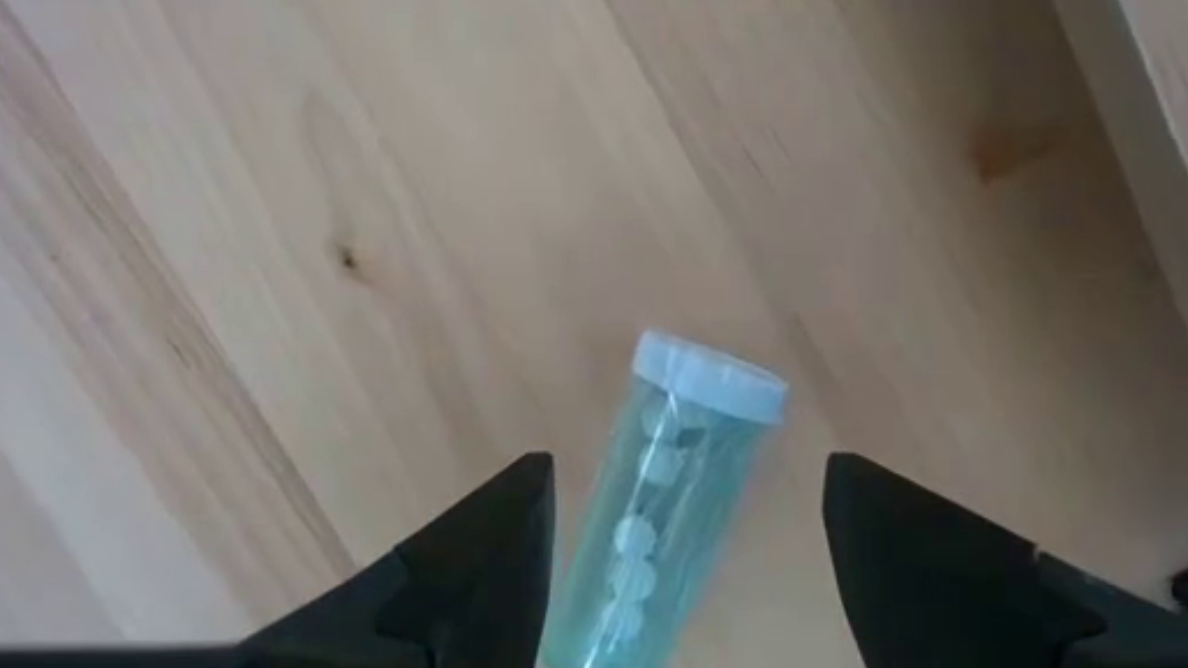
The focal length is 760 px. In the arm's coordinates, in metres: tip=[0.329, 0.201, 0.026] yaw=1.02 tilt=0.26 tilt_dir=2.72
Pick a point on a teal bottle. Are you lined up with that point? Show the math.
Teal bottle: at (655, 523)
Spot straight below the gripper: (693, 452)
Offset right in the picture ≈ -0.007 m
Offset up in the picture ≈ -0.014 m
Picture right, in the arm's axes = (cos(yaw), sin(yaw)) = (cos(1.02), sin(1.02)) = (0.523, 0.852)
Picture up, in the arm's axes = (-sin(yaw), cos(yaw)) = (-0.852, 0.523)
Move = offset right * picture right + offset up * picture up = -0.007 * (0.523, 0.852) + (-0.014) * (-0.852, 0.523) = (0.008, -0.013) m
Goal = tip + move = (0.329, 0.201) + (0.008, -0.013) = (0.337, 0.188) m
Length of the move = sqrt(0.008^2 + (-0.013)^2) = 0.015 m
Lined up (within 0.02 m)? 0.015 < 0.02, so yes
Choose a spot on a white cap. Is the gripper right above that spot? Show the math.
White cap: at (708, 377)
Spot straight below the gripper: (693, 452)
Offset right in the picture ≈ 0.002 m
Offset up in the picture ≈ 0.013 m
Picture right, in the arm's axes = (cos(yaw), sin(yaw)) = (cos(1.02), sin(1.02)) = (0.523, 0.852)
Picture up, in the arm's axes = (-sin(yaw), cos(yaw)) = (-0.852, 0.523)
Move = offset right * picture right + offset up * picture up = 0.002 * (0.523, 0.852) + 0.013 * (-0.852, 0.523) = (-0.010, 0.009) m
Goal = tip + move = (0.329, 0.201) + (-0.010, 0.009) = (0.319, 0.210) m
Length of the move = sqrt((-0.010)^2 + 0.009^2) = 0.013 m
Lined up (within 0.02 m)? 0.013 < 0.02, so yes
